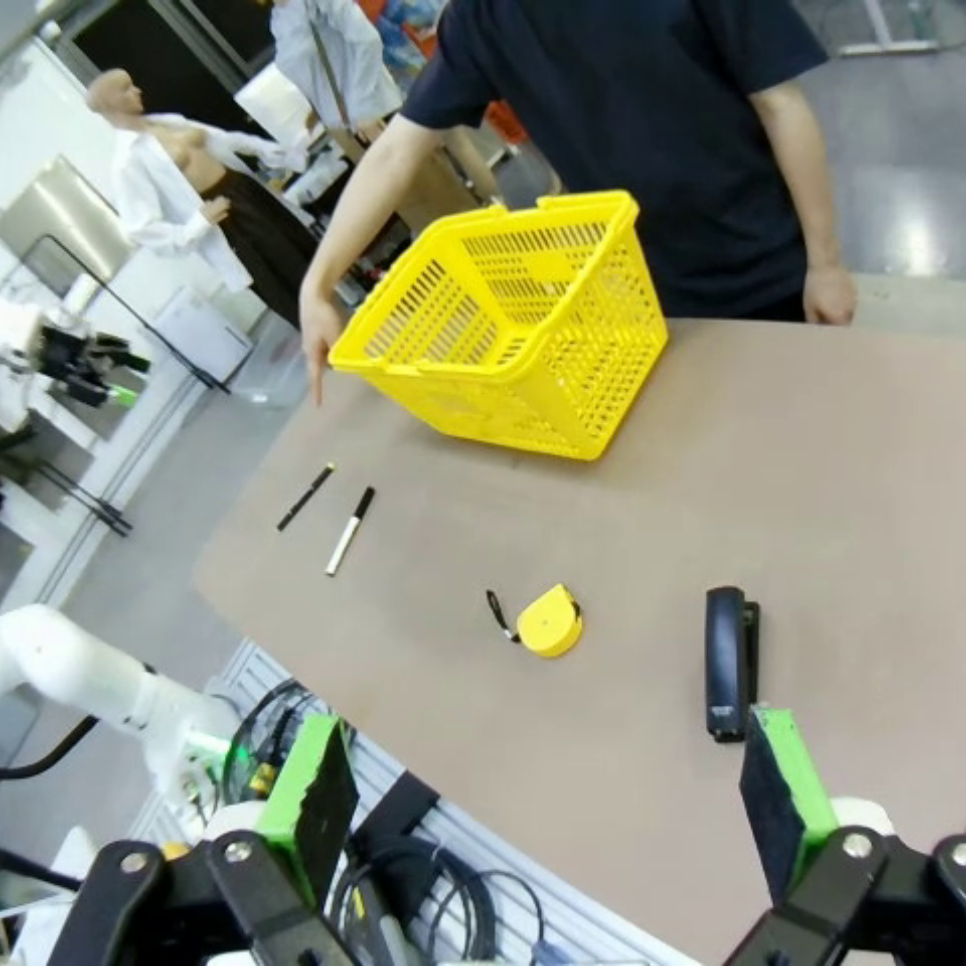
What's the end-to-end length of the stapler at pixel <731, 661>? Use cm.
About 12.0 centimetres
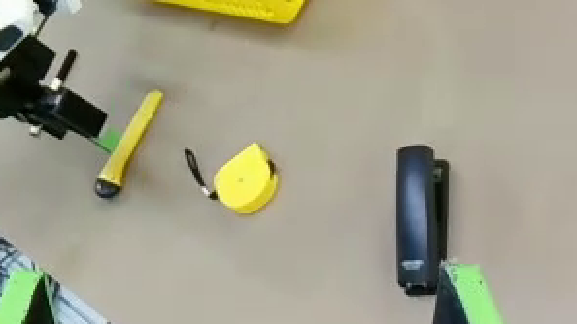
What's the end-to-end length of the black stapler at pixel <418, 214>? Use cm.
About 11.9 centimetres
